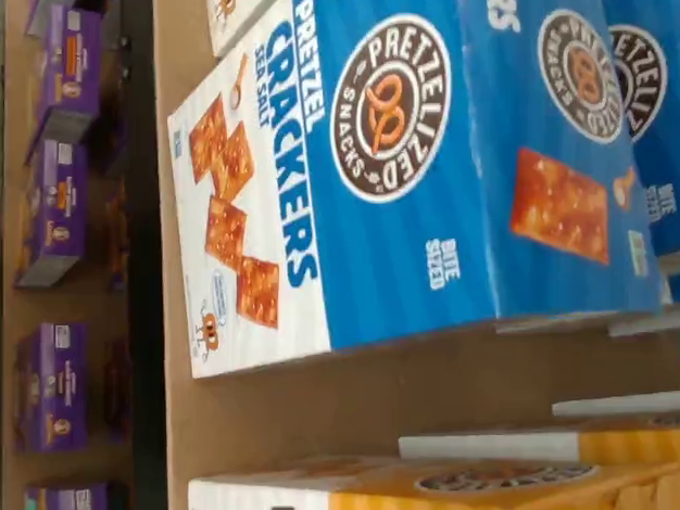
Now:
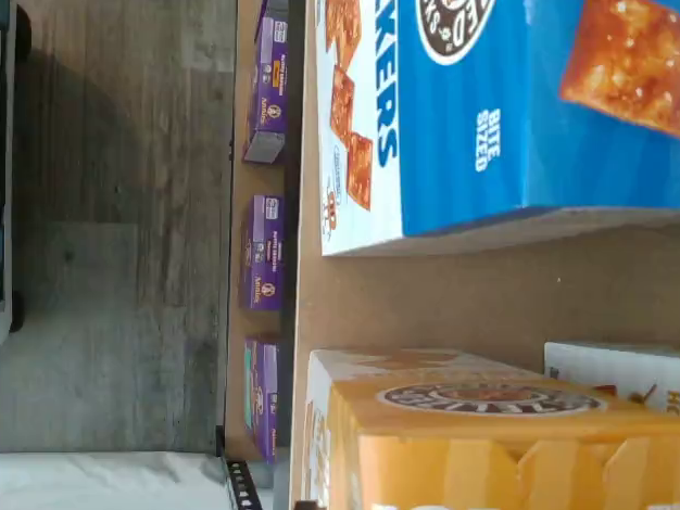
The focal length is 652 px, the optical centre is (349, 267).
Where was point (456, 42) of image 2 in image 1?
[389, 185]
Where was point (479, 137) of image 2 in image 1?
[431, 261]
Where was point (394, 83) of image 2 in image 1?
[309, 214]
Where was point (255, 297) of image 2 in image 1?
[47, 438]
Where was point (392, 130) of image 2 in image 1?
[309, 255]
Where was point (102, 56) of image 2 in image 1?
out of view
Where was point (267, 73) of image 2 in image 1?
[52, 195]
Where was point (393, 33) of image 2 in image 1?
[303, 172]
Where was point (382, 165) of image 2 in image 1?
[296, 286]
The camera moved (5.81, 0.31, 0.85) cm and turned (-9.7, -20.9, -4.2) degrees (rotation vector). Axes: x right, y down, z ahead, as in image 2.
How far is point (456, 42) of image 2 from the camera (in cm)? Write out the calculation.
Same point in image 1: (389, 185)
Lens distortion: small
With the camera's turn undone = (389, 185) rotated by (9.7, 20.9, 4.2) degrees = (664, 67)
Parallax in x = 664 - 456 = 208 px
Pixels from centre = 664 - 349 = 315 px
Depth = (focal length * move right - pixels from centre * move ahead) / parallax = (652 * 5.81 - 315 * 0.85) / 208 = (3788.12 - 267.75) / 208 = 3520.37 / 208 = 16.9 cm
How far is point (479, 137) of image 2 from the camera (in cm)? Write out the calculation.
Same point in image 1: (431, 261)
Lens distortion: small
With the camera's turn undone = (431, 261) rotated by (9.7, 20.9, 4.2) degrees = (706, 157)
Parallax in x = 706 - 479 = 227 px
Pixels from centre = 706 - 349 = 357 px
Depth = (focal length * move right - pixels from centre * move ahead) / parallax = (652 * 5.81 - 357 * 0.85) / 227 = (3788.12 - 303.45) / 227 = 3484.67 / 227 = 15.4 cm
